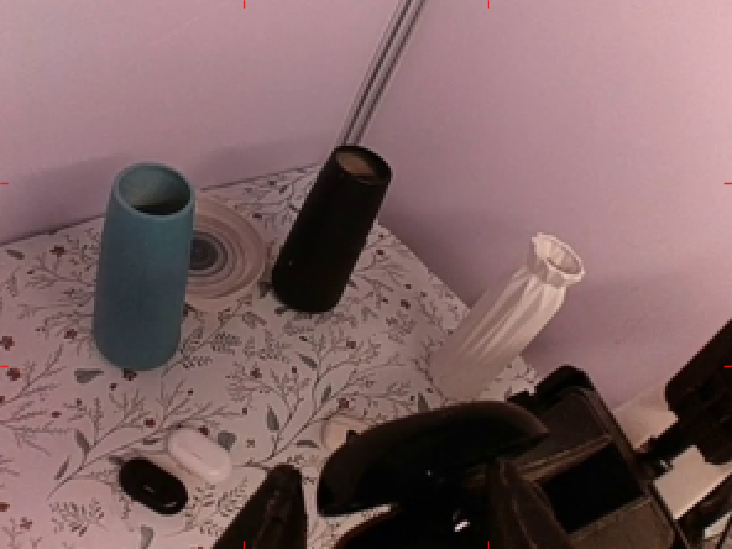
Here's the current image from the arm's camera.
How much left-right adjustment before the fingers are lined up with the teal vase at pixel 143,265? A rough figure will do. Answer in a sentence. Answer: It comes to 8 inches to the left.
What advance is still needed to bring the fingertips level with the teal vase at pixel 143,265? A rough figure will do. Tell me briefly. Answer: 10 inches.
